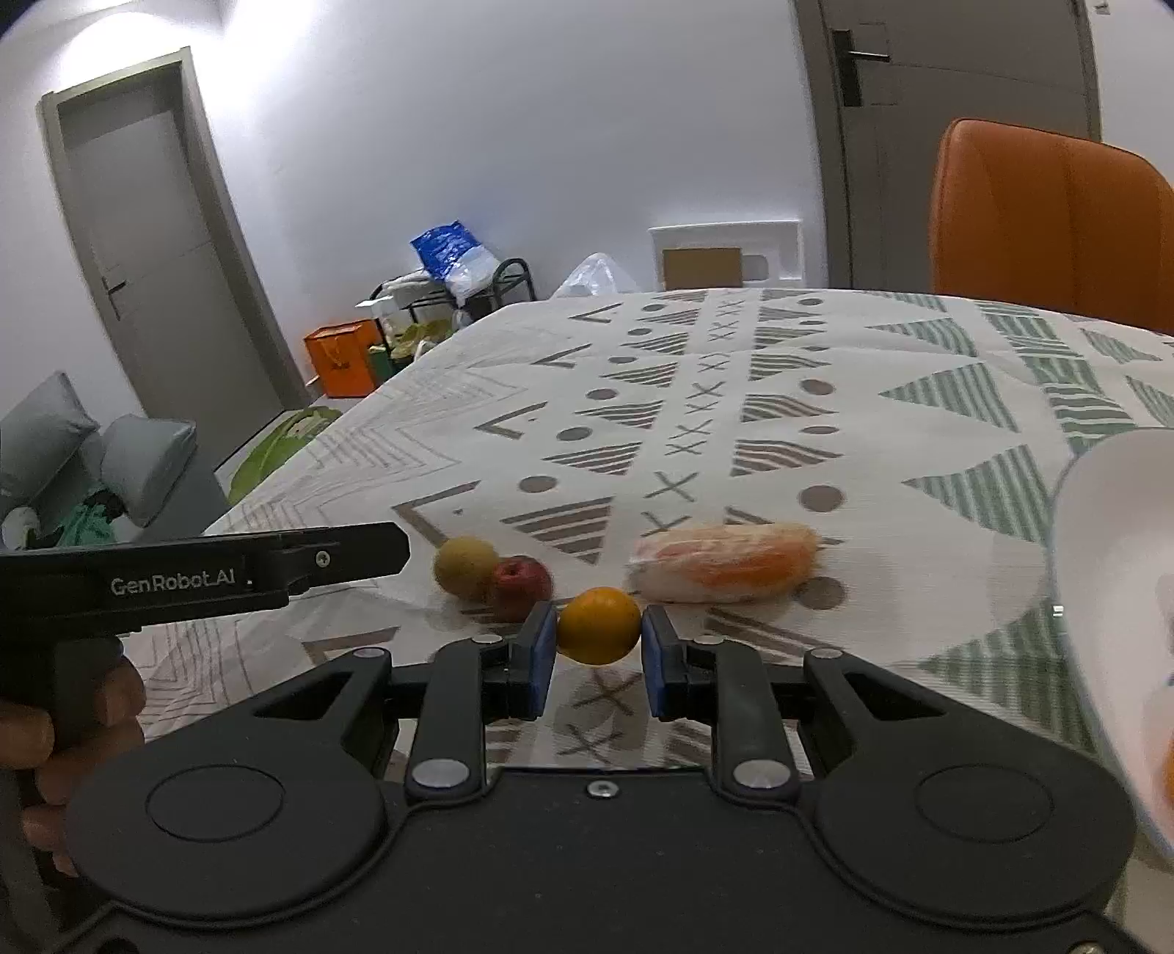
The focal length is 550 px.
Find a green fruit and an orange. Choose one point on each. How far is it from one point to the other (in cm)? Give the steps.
Green fruit: at (462, 568), depth ≈ 20.1 cm
Orange: at (601, 621), depth ≈ 12.7 cm
Difference across the image ≈ 5.3 cm
Depth difference = 20.1 - 12.7 = 7.4 cm
Distance = sqrt(difference across the image^2 + depth difference^2) = sqrt(5.3^2 + 7.4^2) = 9.1 cm
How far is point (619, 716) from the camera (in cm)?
15.9
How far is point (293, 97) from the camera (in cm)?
158.4
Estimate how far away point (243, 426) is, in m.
2.26
